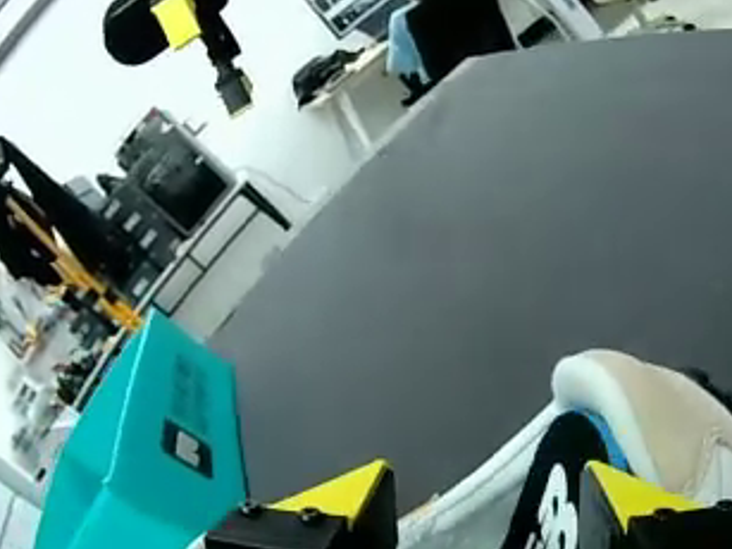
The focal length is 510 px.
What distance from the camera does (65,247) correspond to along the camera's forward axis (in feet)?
7.15

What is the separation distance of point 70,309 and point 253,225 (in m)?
1.33

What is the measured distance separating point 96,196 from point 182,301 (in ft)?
2.86

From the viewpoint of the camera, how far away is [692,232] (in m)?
0.26

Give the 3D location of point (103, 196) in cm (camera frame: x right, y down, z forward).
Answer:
(-147.0, -40.8, 249.3)

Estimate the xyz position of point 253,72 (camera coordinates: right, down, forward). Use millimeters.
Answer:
(-715, -1172, 2797)

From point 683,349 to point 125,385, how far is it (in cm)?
67.8

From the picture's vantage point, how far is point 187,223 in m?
2.62

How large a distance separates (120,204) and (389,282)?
7.983 feet

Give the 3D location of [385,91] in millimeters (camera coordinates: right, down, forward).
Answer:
(82, -1122, 2989)

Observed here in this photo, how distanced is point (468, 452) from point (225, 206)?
2402 millimetres

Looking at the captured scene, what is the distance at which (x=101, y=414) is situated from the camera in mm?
647

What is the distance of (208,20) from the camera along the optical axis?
387 millimetres

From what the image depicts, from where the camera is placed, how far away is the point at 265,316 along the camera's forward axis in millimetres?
727

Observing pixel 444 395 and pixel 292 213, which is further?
pixel 292 213

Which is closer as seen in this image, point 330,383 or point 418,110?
point 330,383

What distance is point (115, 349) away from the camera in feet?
8.46

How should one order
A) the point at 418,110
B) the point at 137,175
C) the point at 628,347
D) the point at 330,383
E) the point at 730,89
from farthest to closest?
the point at 137,175 > the point at 418,110 > the point at 330,383 > the point at 730,89 > the point at 628,347

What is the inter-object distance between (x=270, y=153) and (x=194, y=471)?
2724mm

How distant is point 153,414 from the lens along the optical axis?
0.44 meters

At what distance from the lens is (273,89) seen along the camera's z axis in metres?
2.85

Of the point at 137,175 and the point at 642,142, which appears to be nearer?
the point at 642,142

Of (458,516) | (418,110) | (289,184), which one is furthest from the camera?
(289,184)
